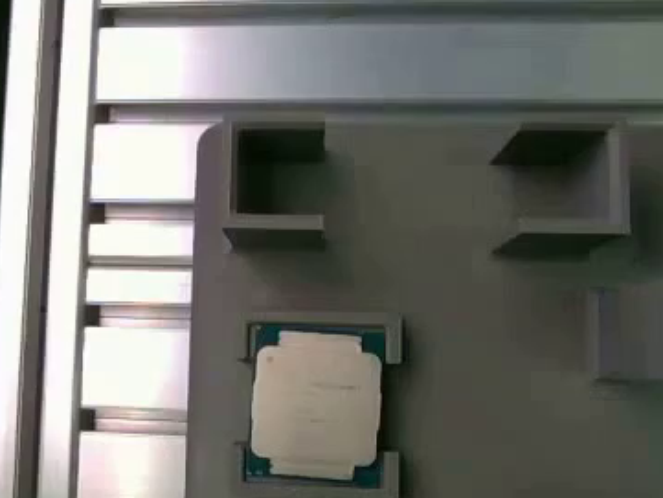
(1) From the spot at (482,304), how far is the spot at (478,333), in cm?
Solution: 1.2 centimeters.
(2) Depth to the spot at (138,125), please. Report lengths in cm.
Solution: 30.5 centimeters.
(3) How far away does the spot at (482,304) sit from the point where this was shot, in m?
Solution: 0.295 meters.
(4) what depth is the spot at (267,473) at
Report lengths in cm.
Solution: 27.2 centimeters.
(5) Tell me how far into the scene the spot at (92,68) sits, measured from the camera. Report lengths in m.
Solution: 0.306 meters.
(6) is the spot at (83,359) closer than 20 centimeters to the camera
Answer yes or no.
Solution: No.
